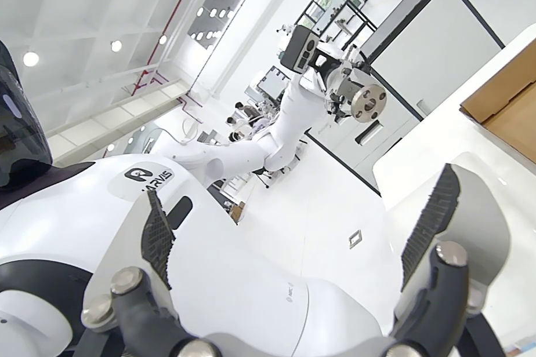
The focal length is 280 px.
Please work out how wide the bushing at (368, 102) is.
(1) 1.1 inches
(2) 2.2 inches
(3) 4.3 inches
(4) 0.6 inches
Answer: (2)
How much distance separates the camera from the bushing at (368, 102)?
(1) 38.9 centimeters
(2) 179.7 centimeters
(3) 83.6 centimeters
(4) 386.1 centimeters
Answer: (1)
